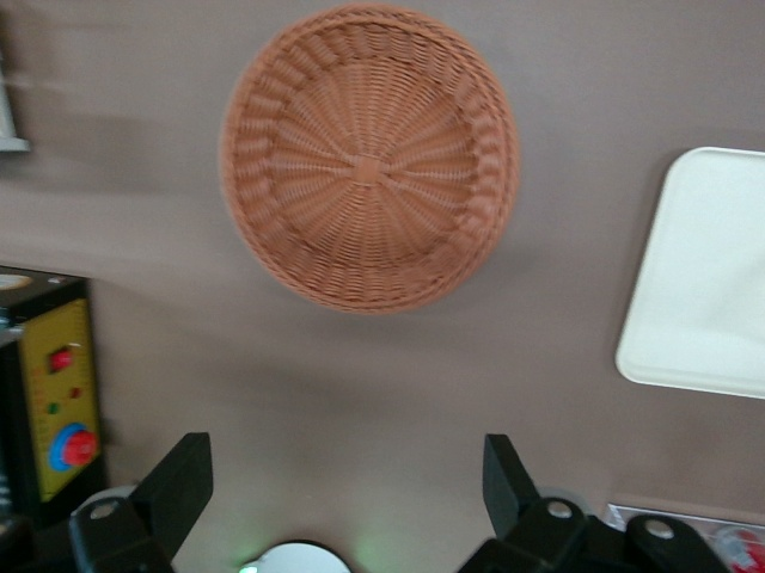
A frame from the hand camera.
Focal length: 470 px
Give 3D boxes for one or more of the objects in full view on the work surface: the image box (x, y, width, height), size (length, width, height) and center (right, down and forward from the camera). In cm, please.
1. round wicker basket: [221, 5, 298, 309]; [28.2, 28.1, 6.0]; [-1.3, -11.9, 47.9] cm

